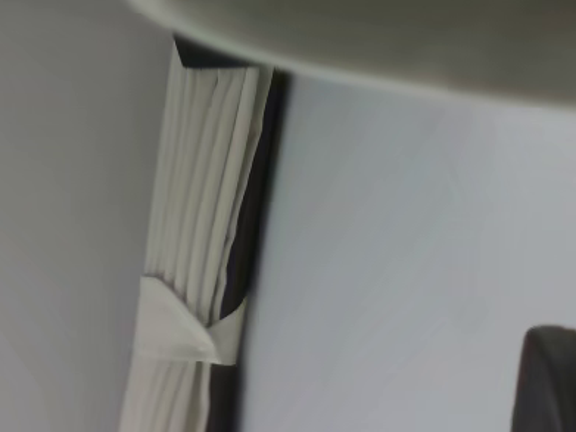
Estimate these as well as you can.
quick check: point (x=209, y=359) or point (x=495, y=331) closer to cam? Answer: Point (x=495, y=331), it seems.
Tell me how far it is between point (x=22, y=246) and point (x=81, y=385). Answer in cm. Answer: 22.6cm
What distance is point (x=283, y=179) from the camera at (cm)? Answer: About 110.7cm from the camera.
